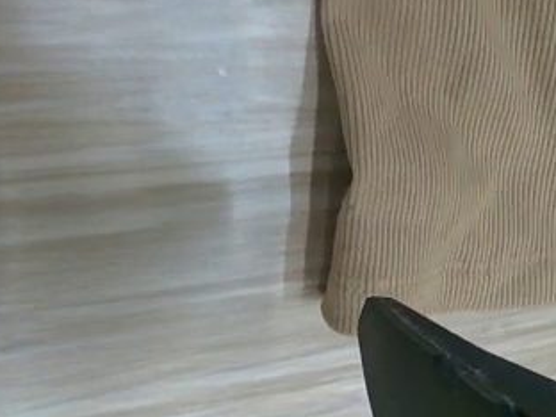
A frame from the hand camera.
Seen from the camera, the point at (6, 269) lies at a depth of 156 mm.
Taking depth into account, the point at (474, 75) and the point at (387, 180) are 37 mm apart.
Seen from the camera, the point at (387, 180) lies at a depth of 182 mm.
The camera depth at the point at (474, 75) is 189 mm.
